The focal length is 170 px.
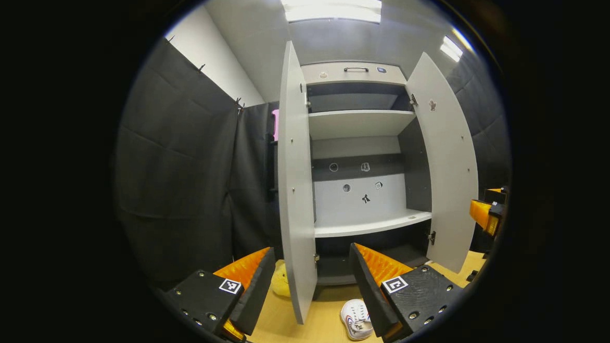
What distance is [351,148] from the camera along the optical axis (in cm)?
77.3

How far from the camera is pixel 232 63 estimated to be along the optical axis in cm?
164.2

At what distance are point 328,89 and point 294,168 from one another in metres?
0.530

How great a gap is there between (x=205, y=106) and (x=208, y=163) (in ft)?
1.862

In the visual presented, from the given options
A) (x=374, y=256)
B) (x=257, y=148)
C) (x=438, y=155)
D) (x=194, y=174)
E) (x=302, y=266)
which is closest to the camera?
(x=374, y=256)

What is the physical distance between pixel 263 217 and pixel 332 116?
94.3 centimetres

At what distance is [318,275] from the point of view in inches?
18.22

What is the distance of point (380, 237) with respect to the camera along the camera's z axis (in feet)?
2.094

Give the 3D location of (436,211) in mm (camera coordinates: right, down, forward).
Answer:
(459, 162, 430)

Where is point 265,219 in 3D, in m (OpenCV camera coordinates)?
(-0.295, 0.404, 1.149)

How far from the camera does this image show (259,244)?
1113 mm

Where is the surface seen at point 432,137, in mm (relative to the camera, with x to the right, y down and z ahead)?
(451, -135, 450)

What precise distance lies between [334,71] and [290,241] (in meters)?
0.733

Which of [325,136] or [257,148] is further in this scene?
[257,148]

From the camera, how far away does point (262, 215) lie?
115.9 centimetres

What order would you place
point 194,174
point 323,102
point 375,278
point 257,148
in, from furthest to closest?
point 257,148, point 194,174, point 323,102, point 375,278

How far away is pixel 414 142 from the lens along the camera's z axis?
1.944 ft

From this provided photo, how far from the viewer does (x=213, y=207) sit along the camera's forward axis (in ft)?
3.527

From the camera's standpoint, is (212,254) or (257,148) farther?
(257,148)

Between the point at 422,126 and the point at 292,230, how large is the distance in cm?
61.7

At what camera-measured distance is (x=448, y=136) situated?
0.354m

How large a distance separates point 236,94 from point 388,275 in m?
2.281

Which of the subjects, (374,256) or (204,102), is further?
(204,102)
